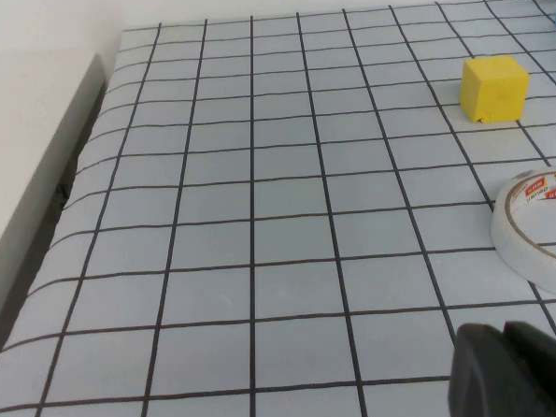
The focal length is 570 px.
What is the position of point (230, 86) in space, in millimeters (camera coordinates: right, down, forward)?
(-45, -115, 541)

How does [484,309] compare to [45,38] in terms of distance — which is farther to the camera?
[45,38]

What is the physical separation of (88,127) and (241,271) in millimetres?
366

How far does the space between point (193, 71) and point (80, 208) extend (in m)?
0.22

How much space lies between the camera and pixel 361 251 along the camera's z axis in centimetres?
34.6

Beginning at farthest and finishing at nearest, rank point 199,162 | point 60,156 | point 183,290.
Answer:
point 60,156 > point 199,162 > point 183,290

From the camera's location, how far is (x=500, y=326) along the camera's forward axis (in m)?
0.29

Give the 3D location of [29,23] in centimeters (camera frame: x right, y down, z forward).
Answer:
(-29.2, -21.7, 67.9)

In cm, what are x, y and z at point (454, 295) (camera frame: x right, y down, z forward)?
(9.7, 4.8, 31.3)

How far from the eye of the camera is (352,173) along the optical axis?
16.32 inches

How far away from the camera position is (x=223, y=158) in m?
0.44

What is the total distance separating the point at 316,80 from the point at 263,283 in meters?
0.27

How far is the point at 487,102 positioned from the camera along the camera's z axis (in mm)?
444

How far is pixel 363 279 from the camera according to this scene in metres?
0.33

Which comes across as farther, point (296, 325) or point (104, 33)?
point (104, 33)

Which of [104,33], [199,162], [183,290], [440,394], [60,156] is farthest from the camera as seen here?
[104,33]

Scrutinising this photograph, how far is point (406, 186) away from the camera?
397mm

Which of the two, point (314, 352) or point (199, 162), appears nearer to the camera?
point (314, 352)

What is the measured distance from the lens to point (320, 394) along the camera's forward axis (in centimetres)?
26.8

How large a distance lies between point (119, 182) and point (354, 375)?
23.6cm

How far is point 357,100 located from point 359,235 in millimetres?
184

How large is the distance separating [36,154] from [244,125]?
7.49 inches

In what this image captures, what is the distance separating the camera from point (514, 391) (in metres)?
0.08
